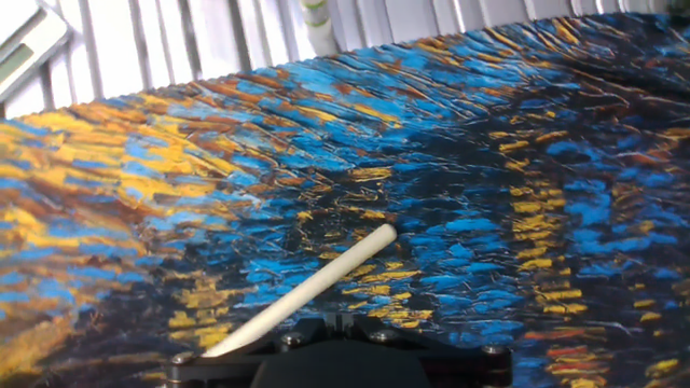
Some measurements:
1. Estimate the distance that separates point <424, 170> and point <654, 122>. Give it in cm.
19.2 cm
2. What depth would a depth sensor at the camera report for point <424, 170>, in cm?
39.0 cm
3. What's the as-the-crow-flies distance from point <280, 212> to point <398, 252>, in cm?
9.8 cm
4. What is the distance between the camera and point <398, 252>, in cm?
38.4 cm
